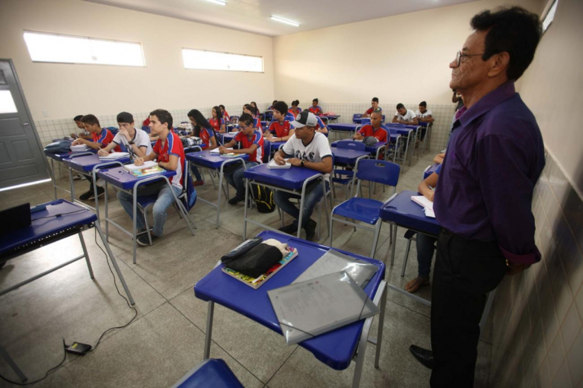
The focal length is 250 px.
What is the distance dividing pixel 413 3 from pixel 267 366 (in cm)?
759

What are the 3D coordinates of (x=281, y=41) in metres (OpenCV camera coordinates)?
(-0.36, -5.48, 9.14)

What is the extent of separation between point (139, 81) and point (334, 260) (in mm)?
7156

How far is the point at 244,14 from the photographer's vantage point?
6.32 meters

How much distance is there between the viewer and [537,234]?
1293 mm

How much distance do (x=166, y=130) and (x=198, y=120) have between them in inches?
59.2

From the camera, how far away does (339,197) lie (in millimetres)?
3877

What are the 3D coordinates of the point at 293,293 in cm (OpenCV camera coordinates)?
(1, 35, 91)

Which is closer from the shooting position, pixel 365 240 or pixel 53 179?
pixel 365 240

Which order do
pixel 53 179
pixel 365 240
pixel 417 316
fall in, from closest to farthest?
pixel 417 316
pixel 365 240
pixel 53 179

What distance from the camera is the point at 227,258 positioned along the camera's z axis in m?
1.06

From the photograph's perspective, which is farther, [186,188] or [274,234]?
[186,188]

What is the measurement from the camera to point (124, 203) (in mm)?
2826

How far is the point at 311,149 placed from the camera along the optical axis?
8.93 feet

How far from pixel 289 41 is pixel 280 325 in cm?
999

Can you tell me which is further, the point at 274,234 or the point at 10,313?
the point at 10,313

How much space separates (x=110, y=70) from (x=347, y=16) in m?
6.04

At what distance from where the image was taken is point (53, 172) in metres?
3.88

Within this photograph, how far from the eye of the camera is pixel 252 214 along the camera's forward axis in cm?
342

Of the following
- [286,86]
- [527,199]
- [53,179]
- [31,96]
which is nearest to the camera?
[527,199]

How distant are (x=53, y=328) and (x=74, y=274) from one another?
0.66m

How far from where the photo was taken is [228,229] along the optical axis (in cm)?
306

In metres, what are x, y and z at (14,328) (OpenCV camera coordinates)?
(-1.96, 0.95, 1.80)
